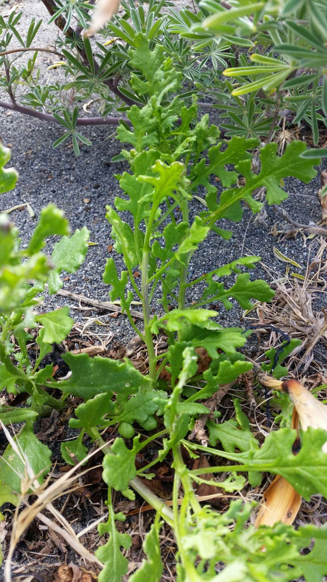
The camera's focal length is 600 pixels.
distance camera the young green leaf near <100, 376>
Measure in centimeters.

30.3 centimeters

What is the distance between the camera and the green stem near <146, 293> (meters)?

0.337 meters

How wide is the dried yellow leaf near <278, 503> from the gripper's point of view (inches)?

0.9 inches

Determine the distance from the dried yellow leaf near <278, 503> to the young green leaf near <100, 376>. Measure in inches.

4.3 inches

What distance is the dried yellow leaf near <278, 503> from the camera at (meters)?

0.300 meters

